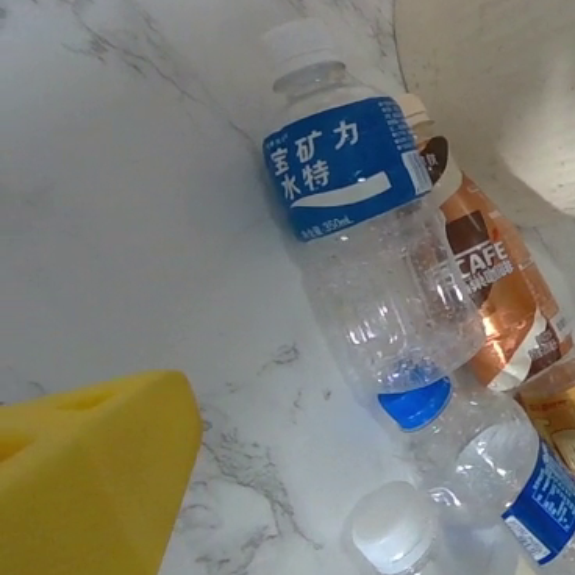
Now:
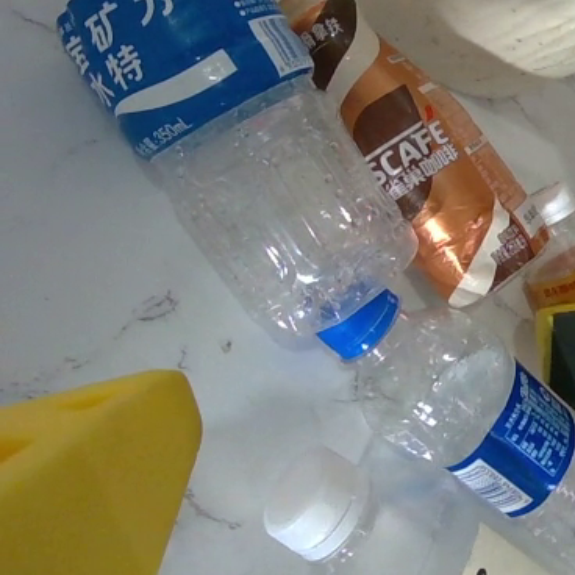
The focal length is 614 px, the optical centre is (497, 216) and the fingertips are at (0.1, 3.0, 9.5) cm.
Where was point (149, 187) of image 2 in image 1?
[288, 263]
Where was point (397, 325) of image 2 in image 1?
[451, 403]
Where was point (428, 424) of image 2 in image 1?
[471, 482]
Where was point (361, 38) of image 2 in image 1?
[449, 170]
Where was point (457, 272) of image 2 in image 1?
[500, 362]
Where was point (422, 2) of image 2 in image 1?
[492, 148]
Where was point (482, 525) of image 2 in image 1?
[519, 563]
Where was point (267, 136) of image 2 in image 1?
[400, 236]
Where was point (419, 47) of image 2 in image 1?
[477, 181]
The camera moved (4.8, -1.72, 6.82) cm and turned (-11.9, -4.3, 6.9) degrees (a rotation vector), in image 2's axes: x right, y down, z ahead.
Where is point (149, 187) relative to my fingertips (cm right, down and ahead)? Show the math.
Match in image 1: (288, 263)
Lens distortion: small
With the camera's turn undone = (288, 263) rotated by (11.9, 4.3, -6.9) degrees = (337, 157)
Parallax in x = 337 - 149 = 188 px
Pixels from centre = 337 - 497 = -160 px
Depth = (focal length · move right - pixels from centre · move ahead) / parallax = (614 · 4.8 - (-160) · 6.82) / 188 = (2947.2 - (-1091.2)) / 188 = 4038.4 / 188 = 21.5 cm
Right of the camera = (x - centre x) · depth / focal length = (149 - 497) · 21.5 / 614 = -12.2 cm
Down from the camera = (y - centre y) · depth / focal length = (187 - 216) · 21.5 / 614 = -1.0 cm
From the fingertips = (right, down, depth) - fingertips = (-12.2, -1.0, 21.5) - (0.1, 3.0, 9.5) = (-12.3, -4.0, 12.0) cm
If I closed now, would that point be between the fingertips? no
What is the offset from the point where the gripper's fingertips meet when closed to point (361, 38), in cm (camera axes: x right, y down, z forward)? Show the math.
Match in image 1: (449, 170)
Lens distortion: small
With the camera's turn undone = (449, 170) rotated by (11.9, 4.3, -6.9) degrees = (481, 42)
Parallax in x = 481 - 361 = 120 px
Pixels from centre = 481 - 497 = -16 px
Depth = (focal length · move right - pixels from centre · move ahead) / parallax = (614 · 4.8 - (-16) · 6.82) / 120 = (2947.2 - (-109.12)) / 120 = 3056.32 / 120 = 25.5 cm
Right of the camera = (x - centre x) · depth / focal length = (361 - 497) · 25.5 / 614 = -5.6 cm
Down from the camera = (y - centre y) · depth / focal length = (38 - 216) · 25.5 / 614 = -7.4 cm
From the fingertips = (right, down, depth) - fingertips = (-5.6, -7.4, 25.5) - (0.1, 3.0, 9.5) = (-5.7, -10.4, 16.0) cm
If I closed now, would that point be between the fingertips? no
